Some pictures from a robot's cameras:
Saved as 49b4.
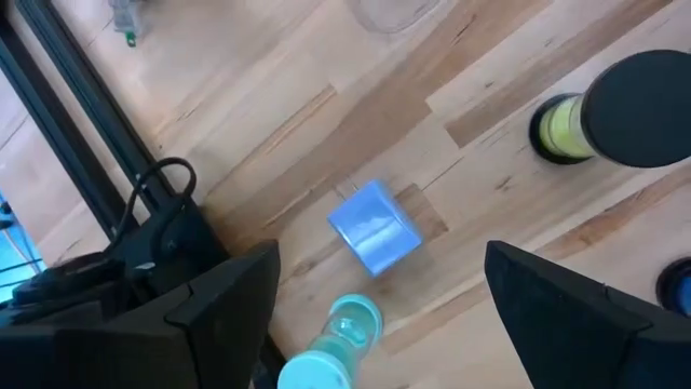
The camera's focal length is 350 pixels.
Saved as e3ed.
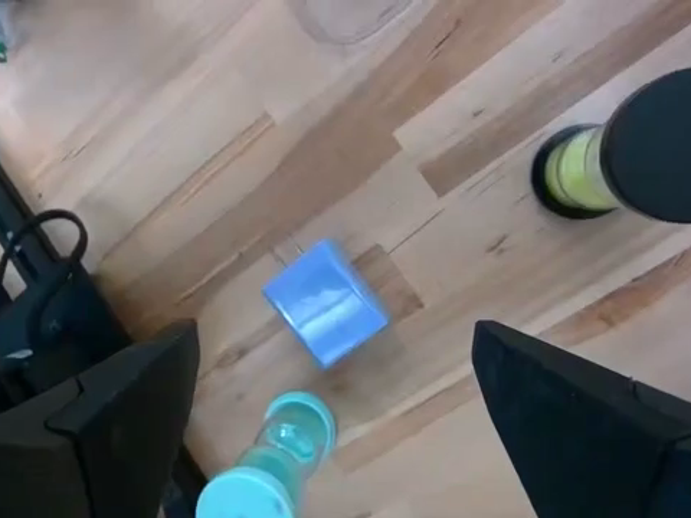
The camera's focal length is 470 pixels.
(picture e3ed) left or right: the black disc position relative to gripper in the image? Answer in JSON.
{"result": "right"}
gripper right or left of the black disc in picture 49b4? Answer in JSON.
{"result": "left"}
